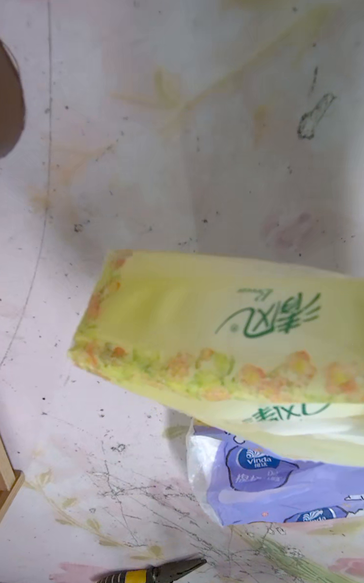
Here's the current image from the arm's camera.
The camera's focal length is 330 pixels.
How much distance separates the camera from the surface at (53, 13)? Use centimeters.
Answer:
14.7 cm
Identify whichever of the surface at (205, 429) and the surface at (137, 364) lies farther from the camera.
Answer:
The surface at (205, 429)
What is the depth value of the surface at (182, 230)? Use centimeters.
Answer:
17.6 cm
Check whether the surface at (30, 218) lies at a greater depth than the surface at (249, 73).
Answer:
Yes
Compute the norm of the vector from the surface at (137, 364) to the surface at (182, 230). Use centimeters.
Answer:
10.2 cm
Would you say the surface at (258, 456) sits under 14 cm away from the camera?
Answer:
No
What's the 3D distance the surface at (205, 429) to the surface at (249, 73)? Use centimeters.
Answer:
18.2 cm
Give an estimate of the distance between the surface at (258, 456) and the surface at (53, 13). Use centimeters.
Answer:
22.9 cm
